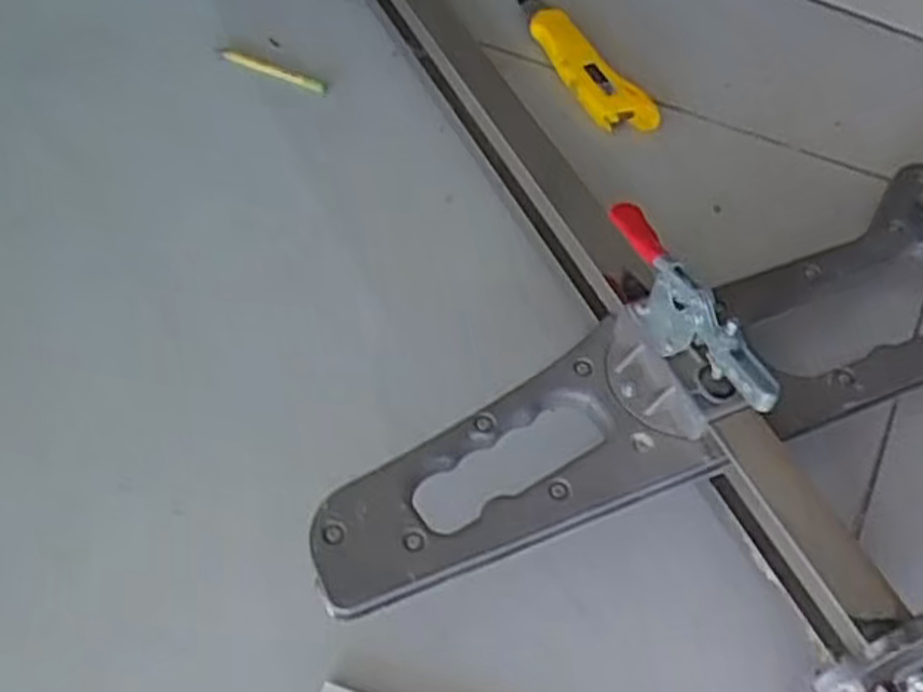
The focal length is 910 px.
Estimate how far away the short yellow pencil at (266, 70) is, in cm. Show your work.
Edge pixels: (219, 51), (327, 89)
True span across the line of sight ≈ 8.5 cm
Apparent span = √((327 − 219)² + (89 − 51)²) = 114 px
Distance = focal length × true span / apparent span = 910 × 8.5 / 114 = 67.9 cm
